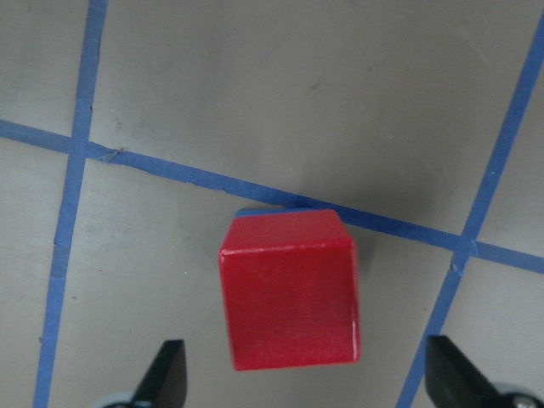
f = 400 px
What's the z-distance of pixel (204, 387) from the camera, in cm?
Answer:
26.2 centimetres.
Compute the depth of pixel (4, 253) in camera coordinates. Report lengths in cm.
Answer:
Its depth is about 24.3 centimetres.
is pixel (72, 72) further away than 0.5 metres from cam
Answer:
No.
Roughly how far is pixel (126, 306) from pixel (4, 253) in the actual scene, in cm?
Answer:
Around 8.1 centimetres, point to point.
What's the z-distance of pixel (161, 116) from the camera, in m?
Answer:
0.224 metres or so.
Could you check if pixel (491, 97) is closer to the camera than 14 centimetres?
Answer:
No.
